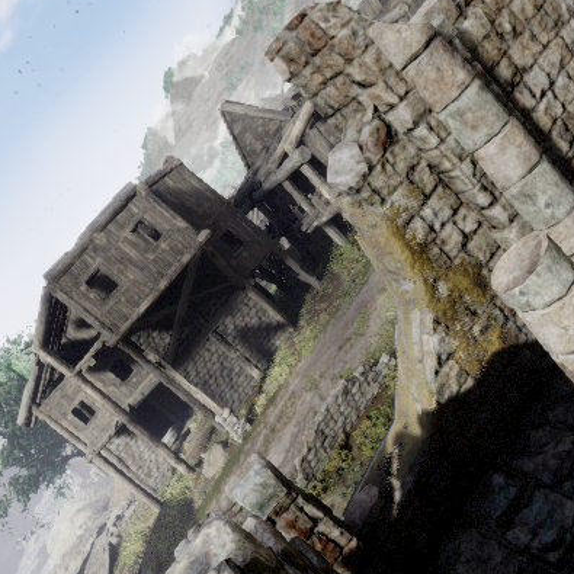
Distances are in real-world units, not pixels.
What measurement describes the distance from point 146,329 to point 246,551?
16595 mm

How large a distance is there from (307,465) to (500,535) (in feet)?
20.6

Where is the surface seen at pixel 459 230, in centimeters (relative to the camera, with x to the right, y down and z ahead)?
(226, -73, 639)

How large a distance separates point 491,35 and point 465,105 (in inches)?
66.6

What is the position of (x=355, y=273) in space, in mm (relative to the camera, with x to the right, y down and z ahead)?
(2609, -461, 18616)

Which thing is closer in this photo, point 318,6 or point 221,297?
point 318,6

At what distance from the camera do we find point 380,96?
5806 millimetres

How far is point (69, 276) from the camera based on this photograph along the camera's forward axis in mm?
15229

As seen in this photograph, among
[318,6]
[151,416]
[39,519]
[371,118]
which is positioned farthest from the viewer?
[39,519]

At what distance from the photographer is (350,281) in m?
18.3

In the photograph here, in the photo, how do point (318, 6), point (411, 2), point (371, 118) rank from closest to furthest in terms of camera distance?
point (318, 6)
point (371, 118)
point (411, 2)

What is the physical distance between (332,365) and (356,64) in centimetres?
1029

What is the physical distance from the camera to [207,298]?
1810 cm

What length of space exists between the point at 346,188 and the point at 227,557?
4632mm

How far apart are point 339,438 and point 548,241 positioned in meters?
9.33

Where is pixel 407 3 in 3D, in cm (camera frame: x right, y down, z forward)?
(501, -1197, 2085)

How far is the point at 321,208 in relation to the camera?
18.6m

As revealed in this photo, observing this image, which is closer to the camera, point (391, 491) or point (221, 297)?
point (391, 491)

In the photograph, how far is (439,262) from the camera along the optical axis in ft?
20.5

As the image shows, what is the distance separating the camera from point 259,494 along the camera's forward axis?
4.97 meters

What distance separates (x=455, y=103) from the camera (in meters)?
5.77

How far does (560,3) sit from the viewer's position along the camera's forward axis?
7.19 metres
